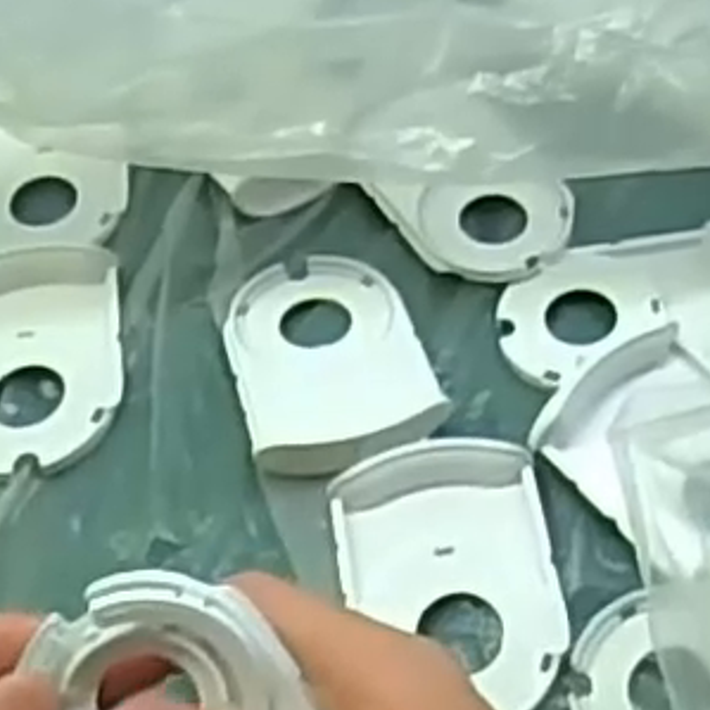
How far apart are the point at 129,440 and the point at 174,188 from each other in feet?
0.350

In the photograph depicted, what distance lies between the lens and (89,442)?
43.8 cm

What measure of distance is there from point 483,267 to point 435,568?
4.39 inches

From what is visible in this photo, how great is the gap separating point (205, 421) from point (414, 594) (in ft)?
0.298

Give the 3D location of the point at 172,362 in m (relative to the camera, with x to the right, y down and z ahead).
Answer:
(-0.057, 0.002, 0.454)

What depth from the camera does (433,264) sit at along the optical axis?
467 mm

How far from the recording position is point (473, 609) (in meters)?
0.390

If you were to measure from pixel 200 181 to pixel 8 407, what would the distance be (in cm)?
10.6

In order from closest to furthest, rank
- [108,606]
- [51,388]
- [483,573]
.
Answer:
1. [108,606]
2. [483,573]
3. [51,388]

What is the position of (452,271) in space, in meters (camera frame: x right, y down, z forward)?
(0.032, -0.027, 0.465)

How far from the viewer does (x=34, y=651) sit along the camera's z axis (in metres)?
0.304

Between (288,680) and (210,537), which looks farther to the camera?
(210,537)

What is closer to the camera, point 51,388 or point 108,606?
point 108,606

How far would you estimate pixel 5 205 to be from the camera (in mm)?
507

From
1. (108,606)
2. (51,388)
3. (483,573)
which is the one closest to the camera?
(108,606)

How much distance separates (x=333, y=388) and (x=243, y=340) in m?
0.037

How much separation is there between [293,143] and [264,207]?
0.068 m

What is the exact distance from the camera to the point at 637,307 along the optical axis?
1.474 ft

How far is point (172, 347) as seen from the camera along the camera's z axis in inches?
18.00

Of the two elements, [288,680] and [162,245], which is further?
[162,245]

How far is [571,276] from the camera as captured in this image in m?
0.460

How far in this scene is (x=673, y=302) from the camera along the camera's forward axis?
17.64 inches

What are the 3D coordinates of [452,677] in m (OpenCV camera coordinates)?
(0.021, 0.066, 0.303)
